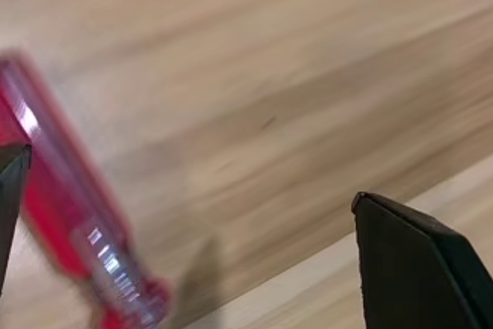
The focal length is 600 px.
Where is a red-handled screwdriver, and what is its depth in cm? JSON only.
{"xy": [64, 201], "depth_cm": 16.4}
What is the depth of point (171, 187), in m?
0.186
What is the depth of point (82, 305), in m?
0.173
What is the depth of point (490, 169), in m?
0.223
